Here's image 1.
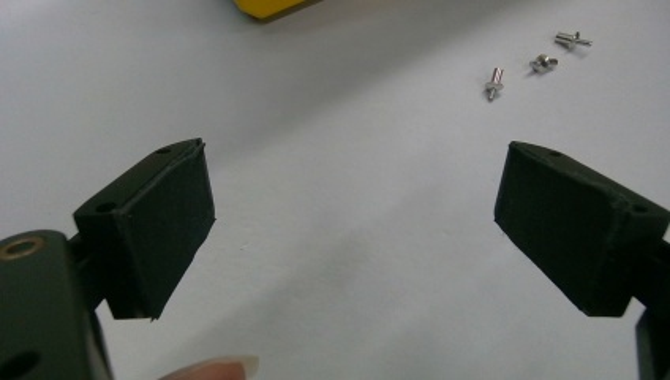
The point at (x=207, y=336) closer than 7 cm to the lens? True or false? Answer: false
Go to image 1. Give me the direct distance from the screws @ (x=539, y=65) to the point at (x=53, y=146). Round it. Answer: around 27 cm
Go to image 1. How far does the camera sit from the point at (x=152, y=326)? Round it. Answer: around 14 cm
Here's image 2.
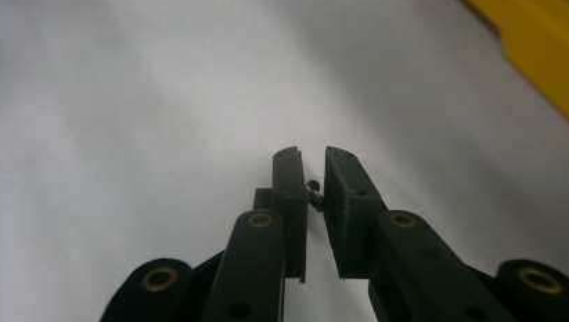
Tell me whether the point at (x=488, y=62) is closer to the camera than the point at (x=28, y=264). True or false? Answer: false
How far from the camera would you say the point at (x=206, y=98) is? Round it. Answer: around 14 cm
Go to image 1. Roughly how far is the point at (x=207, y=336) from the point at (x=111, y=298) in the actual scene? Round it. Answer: around 8 cm
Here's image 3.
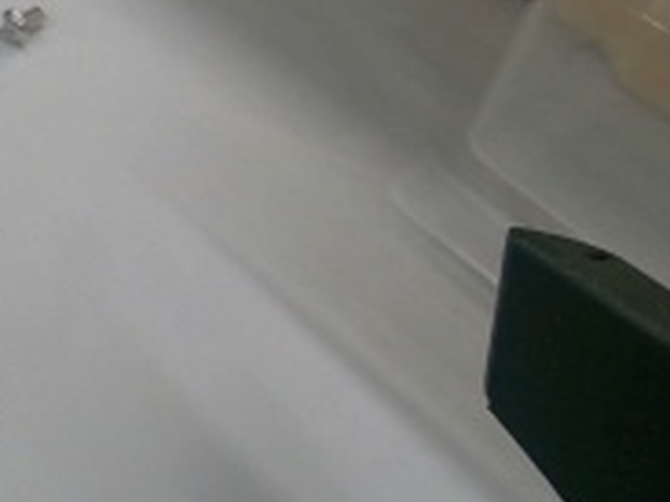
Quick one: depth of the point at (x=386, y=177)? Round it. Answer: around 20 cm
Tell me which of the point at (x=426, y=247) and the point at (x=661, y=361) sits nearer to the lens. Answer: the point at (x=661, y=361)
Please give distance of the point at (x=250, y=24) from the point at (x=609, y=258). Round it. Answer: around 15 cm
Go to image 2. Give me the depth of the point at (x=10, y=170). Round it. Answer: around 13 cm
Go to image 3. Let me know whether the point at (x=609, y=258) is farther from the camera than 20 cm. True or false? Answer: false
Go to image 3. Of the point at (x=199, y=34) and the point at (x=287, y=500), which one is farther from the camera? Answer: the point at (x=199, y=34)
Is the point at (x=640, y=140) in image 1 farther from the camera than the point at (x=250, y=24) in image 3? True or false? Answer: false
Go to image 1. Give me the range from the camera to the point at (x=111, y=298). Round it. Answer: around 7 cm
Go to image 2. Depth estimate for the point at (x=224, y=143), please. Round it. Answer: around 13 cm
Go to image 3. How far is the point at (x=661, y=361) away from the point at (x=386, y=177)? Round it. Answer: around 13 cm
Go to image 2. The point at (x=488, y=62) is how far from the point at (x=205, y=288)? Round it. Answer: around 15 cm
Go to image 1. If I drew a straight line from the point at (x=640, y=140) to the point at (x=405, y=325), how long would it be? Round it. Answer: around 15 cm
